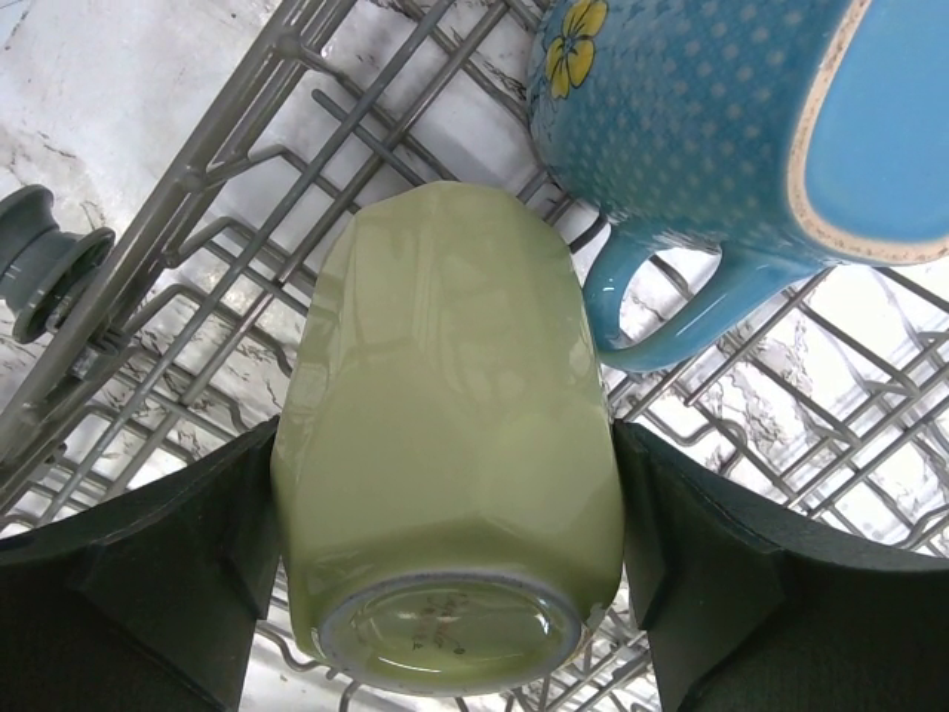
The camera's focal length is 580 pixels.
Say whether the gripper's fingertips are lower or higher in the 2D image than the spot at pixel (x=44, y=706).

higher

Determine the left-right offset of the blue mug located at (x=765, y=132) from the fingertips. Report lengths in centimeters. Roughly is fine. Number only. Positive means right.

+5

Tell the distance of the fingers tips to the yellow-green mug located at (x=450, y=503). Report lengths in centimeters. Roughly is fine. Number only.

6

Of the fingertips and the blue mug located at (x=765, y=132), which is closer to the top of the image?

the blue mug located at (x=765, y=132)

